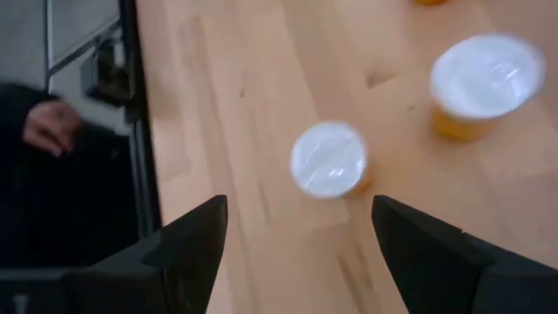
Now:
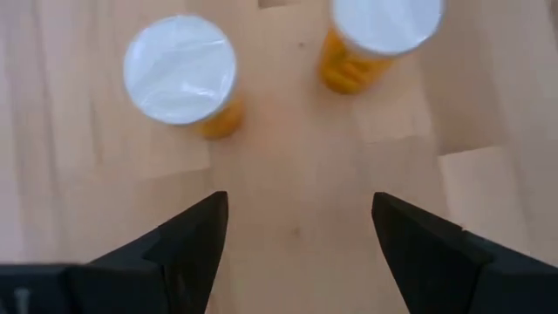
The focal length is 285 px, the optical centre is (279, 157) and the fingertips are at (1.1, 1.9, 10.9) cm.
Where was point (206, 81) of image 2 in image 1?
[345, 165]
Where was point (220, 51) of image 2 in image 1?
[351, 142]
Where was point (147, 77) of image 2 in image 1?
[306, 168]
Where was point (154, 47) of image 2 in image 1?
[308, 149]
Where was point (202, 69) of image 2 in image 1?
[342, 157]
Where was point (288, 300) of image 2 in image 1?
out of view
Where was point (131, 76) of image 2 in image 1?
[295, 170]
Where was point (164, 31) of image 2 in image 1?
[312, 137]
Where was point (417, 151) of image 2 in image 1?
[553, 185]
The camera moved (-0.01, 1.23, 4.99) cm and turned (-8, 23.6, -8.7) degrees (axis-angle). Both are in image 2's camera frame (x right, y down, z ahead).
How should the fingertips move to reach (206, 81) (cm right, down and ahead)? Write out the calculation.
Same point in image 1: (345, 165)
Lens distortion: small
With the camera's turn undone = (345, 165) rotated by (8, -23.6, 8.7) degrees = (227, 126)
Shift in y = 126 - 81 = 45 px
Pixels from centre = 126 - 157 = -31 px
Depth = (focal length * move down - pixels from centre * move ahead) / shift = (285 * 1.23 - (-31) * 4.99) / 45 = (350.55 - (-154.69)) / 45 = 505.24 / 45 = 11.2 cm
Right of the camera = (x - centre x) * depth / focal length = (206 - 279) * 11.2 / 285 = -2.9 cm
Down from the camera = (y - centre y) * depth / focal length = (81 - 157) * 11.2 / 285 = -3.0 cm
Offset = (right, down, depth) - fingertips = (-2.9, -3.0, 11.2) - (1.1, 1.9, 10.9) = (-4.0, -4.9, 0.3) cm
Would closing now pinch that exact spot? no
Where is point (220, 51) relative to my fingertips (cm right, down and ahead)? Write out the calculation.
Same point in image 1: (351, 142)
Lens distortion: small
With the camera's turn undone = (351, 142) rotated by (8, -23.6, 8.7) degrees = (237, 104)
Shift in y = 104 - 51 = 53 px
Pixels from centre = 104 - 157 = -53 px
Depth = (focal length * move down - pixels from centre * move ahead) / shift = (285 * 1.23 - (-53) * 4.99) / 53 = (350.55 - (-264.47)) / 53 = 615.02 / 53 = 11.6 cm
Right of the camera = (x - centre x) * depth / focal length = (220 - 279) * 11.6 / 285 = -2.4 cm
Down from the camera = (y - centre y) * depth / focal length = (51 - 157) * 11.6 / 285 = -4.3 cm
Offset = (right, down, depth) - fingertips = (-2.4, -4.3, 11.6) - (1.1, 1.9, 10.9) = (-3.5, -6.2, 0.7) cm
Would closing now pinch that exact spot? no
